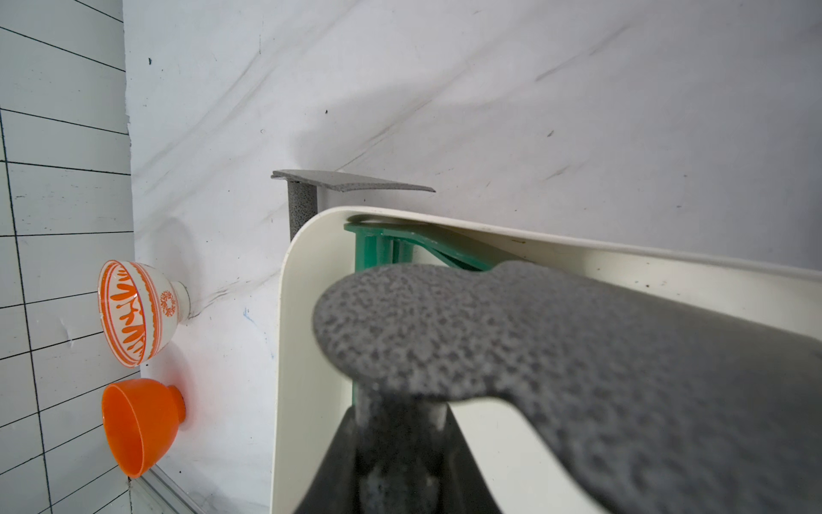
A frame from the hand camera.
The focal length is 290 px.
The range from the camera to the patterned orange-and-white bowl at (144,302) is 30 centimetres.
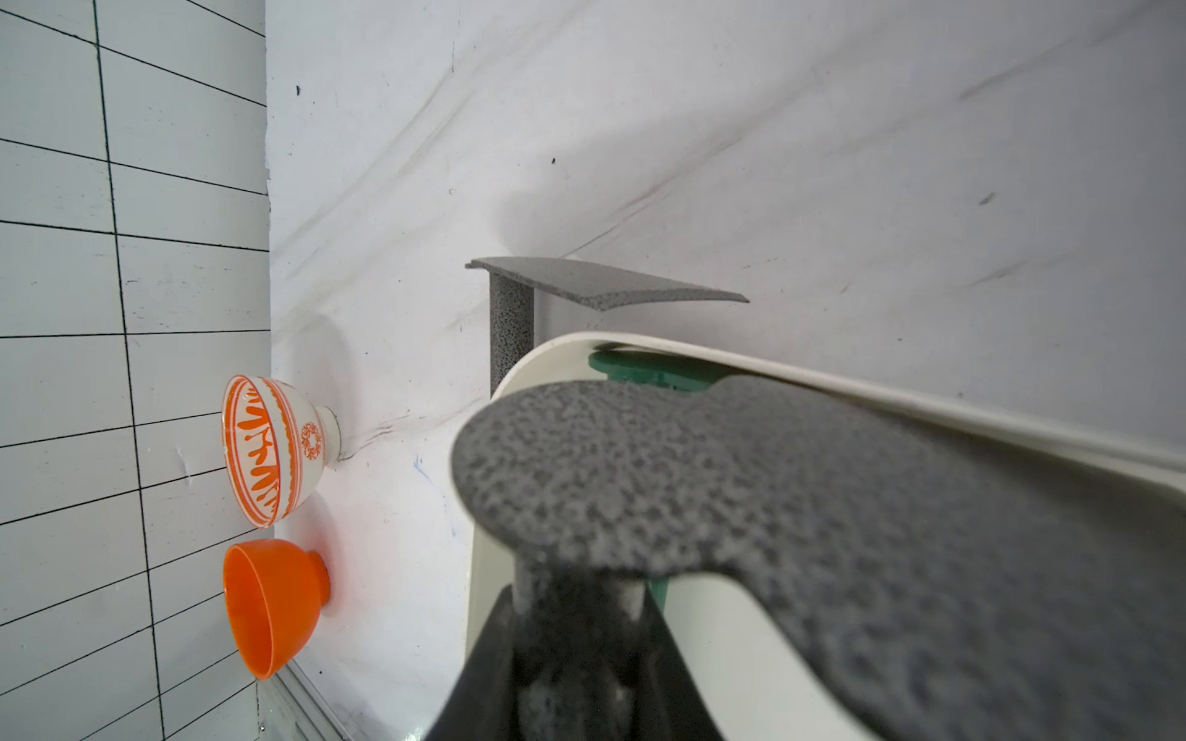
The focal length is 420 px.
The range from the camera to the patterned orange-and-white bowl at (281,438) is 30 centimetres.
